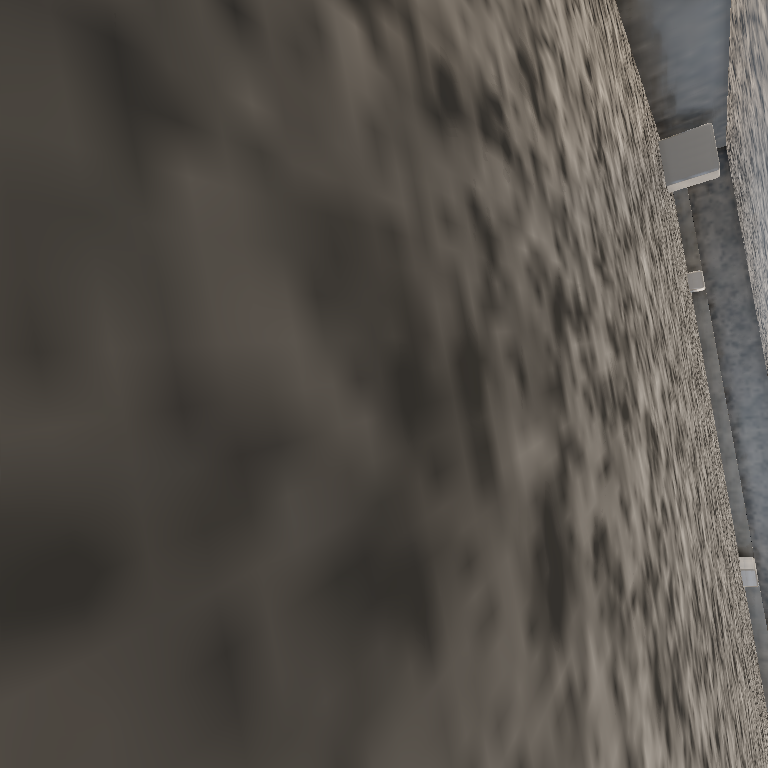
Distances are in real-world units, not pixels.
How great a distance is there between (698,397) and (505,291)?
1.423 m

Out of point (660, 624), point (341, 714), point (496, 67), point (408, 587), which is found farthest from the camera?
point (660, 624)

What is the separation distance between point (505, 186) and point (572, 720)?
0.795ft

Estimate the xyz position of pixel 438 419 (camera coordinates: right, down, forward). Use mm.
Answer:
(17, 11, 167)

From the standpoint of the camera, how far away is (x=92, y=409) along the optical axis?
3.05 inches

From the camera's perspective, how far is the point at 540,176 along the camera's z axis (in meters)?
0.326

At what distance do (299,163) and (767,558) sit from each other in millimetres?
2664

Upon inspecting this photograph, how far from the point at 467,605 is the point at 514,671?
4.3 centimetres

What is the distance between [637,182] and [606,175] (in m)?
0.363

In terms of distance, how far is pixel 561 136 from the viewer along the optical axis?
400 mm

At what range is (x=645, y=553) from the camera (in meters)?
0.429

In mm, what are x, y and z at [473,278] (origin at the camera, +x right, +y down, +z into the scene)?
(35, -41, 209)

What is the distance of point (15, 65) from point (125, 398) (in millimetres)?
49

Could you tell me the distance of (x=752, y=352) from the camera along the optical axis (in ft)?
6.939

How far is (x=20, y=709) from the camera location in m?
0.065

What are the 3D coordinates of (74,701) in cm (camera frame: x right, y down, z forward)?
(-4.0, 4.1, 7.0)

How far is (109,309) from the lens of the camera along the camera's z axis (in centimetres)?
8.2

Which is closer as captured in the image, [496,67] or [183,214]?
[183,214]

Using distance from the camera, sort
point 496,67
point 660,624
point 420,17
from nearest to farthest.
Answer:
point 420,17, point 496,67, point 660,624

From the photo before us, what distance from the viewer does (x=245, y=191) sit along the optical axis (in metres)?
0.111

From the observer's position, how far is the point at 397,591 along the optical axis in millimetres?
134

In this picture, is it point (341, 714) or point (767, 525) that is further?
point (767, 525)

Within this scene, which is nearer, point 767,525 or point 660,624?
point 660,624
